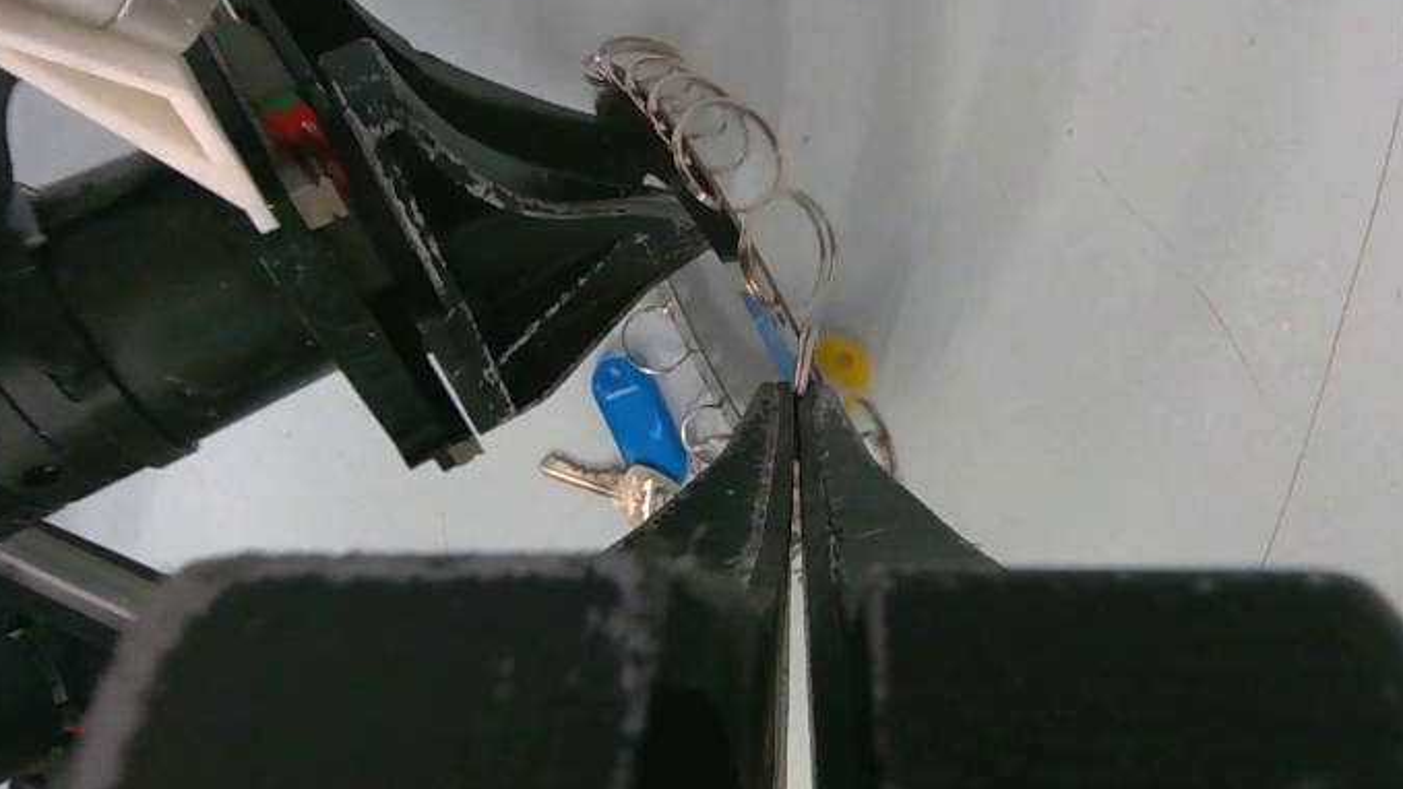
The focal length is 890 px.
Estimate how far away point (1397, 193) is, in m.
0.23
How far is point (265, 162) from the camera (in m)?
0.14
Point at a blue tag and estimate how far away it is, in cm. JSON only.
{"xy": [629, 399], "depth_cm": 28.9}
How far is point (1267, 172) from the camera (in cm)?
23.7
